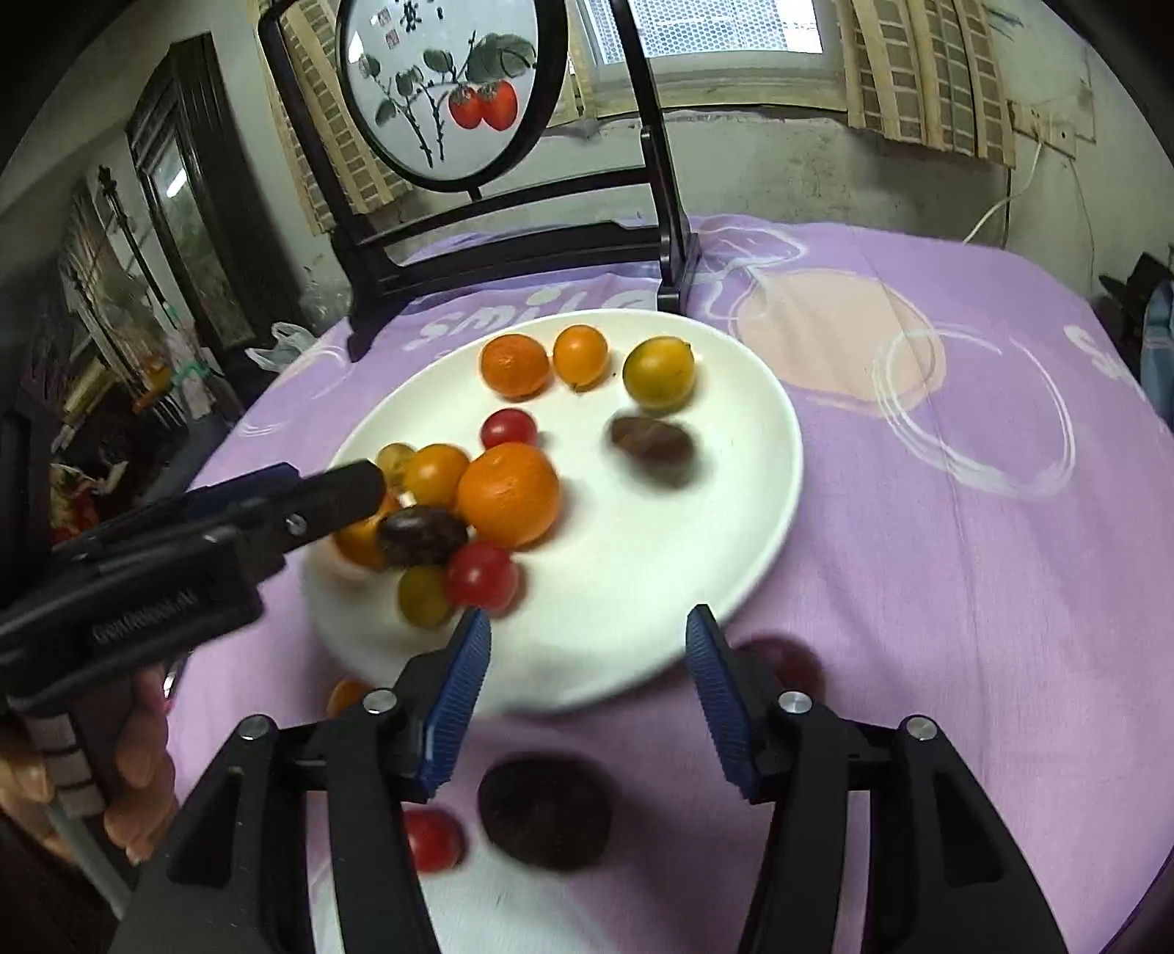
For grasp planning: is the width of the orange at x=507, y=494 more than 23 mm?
Yes.
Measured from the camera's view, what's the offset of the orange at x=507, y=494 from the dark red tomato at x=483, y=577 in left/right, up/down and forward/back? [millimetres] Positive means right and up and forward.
[+8, +32, +12]
